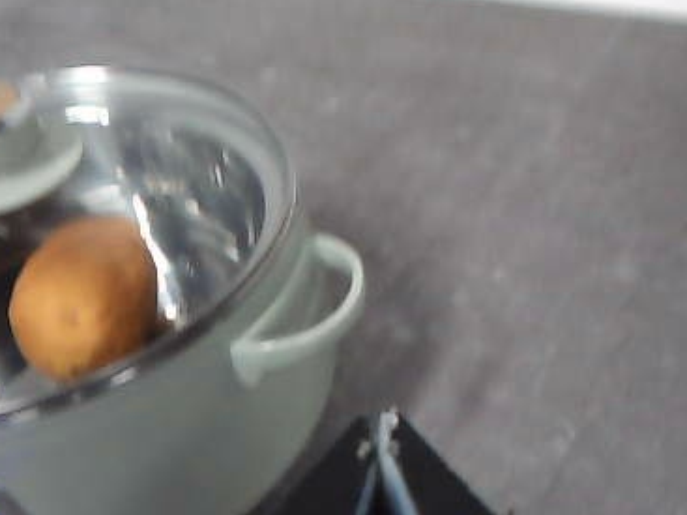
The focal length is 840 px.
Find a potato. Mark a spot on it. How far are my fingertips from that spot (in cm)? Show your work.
Where the fingertips would meet: at (379, 437), depth: about 13.4 cm
Potato: at (85, 296), depth: about 37.6 cm
Forward = object depth - fingertip depth = 37.6 - 13.4 = 24.2 cm
Right of the fingertips: about -13.1 cm
Down from the fingertips: about -1.6 cm
Straight-line distance = sqrt(forward^2 + right^2 + down^2) = sqrt(24.2^2 + (-13.1)^2 + (-1.6)^2) = 27.6 cm
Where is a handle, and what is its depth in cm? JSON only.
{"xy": [255, 356], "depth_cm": 32.7}
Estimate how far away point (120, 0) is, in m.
0.874
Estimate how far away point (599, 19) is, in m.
0.754
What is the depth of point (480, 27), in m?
0.765
